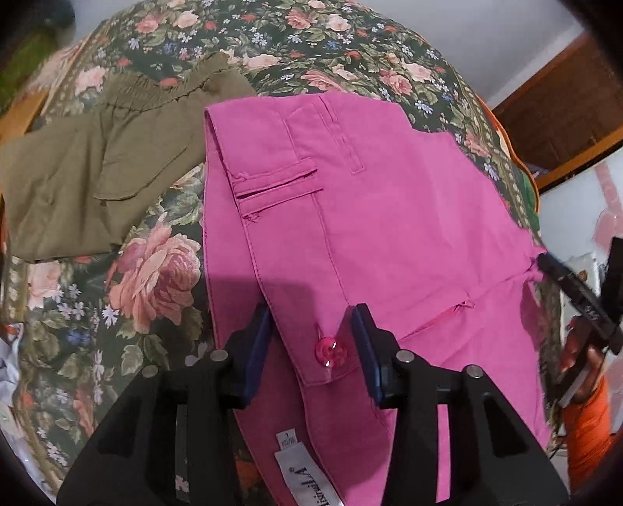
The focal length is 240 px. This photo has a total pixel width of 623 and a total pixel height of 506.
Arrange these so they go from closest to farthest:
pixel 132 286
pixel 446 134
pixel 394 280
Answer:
pixel 132 286 < pixel 394 280 < pixel 446 134

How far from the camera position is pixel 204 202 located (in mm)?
111

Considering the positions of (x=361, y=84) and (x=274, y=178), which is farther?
(x=361, y=84)

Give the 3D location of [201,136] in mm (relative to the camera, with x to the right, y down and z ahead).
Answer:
(-78, -81, 141)

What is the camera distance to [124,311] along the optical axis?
0.297 ft

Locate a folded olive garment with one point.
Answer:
(97, 171)

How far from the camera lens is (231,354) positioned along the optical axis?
76 mm

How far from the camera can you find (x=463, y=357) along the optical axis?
13.4 centimetres

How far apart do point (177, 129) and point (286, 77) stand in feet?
0.36

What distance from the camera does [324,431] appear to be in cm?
9.3

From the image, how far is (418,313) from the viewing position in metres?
0.13

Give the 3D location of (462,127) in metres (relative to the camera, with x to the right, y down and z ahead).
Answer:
(0.232, -0.191, 0.281)

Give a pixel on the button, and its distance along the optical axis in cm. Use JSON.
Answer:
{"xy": [331, 352], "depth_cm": 10.4}

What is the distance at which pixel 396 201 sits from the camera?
0.15 m

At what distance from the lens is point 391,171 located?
156 mm

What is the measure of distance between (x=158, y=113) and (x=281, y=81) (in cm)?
13.1

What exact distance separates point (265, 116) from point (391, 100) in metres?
0.22

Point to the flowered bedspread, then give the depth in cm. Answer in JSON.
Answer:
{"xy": [156, 280], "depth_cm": 9.9}

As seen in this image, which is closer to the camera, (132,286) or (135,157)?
(132,286)

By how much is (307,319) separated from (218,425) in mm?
68
